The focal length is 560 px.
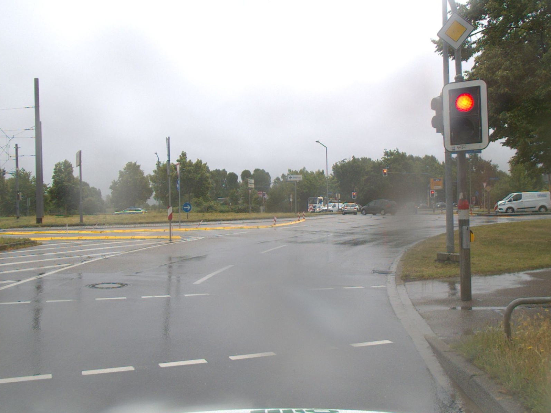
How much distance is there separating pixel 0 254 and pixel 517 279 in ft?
43.6

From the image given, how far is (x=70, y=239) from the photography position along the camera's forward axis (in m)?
21.3

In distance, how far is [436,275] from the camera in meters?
11.0

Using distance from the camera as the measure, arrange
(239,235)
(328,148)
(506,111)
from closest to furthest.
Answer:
(506,111) < (239,235) < (328,148)

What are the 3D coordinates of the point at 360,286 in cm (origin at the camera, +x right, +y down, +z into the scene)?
(157, 141, 1028)

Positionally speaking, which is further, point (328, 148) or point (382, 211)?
point (382, 211)

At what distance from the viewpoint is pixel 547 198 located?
52.2 m

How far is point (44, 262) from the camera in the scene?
13.6 m

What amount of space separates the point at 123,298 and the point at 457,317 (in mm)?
4950

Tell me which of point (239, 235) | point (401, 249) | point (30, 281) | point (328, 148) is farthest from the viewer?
point (328, 148)

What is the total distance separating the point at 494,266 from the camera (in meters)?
11.8

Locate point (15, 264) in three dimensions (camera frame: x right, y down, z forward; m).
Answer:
(-6.24, 1.32, 13.24)

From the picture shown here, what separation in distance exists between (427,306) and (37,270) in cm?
824

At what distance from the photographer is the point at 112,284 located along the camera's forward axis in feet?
32.3

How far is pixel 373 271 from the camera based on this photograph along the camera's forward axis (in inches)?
496

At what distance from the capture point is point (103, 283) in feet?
33.2

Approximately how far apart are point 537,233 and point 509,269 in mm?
12051

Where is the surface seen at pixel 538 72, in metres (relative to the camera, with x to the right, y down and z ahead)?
(6.94, -3.38, 14.78)

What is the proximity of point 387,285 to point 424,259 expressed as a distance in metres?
3.36

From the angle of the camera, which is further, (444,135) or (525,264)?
(525,264)

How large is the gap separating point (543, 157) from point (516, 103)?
30.8ft

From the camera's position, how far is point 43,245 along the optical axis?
18497mm

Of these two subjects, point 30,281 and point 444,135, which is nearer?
point 444,135
